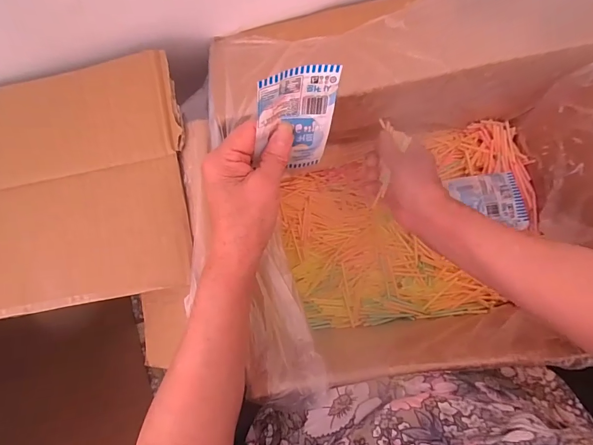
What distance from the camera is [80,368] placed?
52.8 centimetres

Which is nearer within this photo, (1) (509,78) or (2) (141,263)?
(2) (141,263)

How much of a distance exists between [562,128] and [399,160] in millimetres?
187

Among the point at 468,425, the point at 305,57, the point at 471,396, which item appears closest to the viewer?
the point at 468,425

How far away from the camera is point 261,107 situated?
10.15 inches

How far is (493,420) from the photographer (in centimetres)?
25.5

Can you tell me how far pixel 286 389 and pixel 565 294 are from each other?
23.3 centimetres

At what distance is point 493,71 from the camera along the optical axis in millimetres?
338

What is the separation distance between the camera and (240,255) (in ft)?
0.895

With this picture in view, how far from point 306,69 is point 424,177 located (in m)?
0.189

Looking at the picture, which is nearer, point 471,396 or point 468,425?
point 468,425

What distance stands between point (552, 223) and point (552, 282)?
7.52 inches

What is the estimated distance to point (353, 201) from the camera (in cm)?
52.9

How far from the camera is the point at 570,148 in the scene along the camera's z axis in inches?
16.31

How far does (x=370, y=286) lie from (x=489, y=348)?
0.198m

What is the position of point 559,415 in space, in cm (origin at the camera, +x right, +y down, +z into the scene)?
(23.0, 17.0, 33.0)

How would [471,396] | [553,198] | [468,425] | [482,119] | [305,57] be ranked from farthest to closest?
1. [482,119]
2. [553,198]
3. [305,57]
4. [471,396]
5. [468,425]

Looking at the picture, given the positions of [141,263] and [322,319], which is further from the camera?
[322,319]

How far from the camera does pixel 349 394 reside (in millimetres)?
307

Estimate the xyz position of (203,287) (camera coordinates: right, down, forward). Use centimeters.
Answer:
(-7.4, 5.2, 27.6)

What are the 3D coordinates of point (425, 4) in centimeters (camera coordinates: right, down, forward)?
(12.8, -21.9, 36.7)

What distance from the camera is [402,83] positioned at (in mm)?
332

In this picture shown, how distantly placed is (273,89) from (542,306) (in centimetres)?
27.4
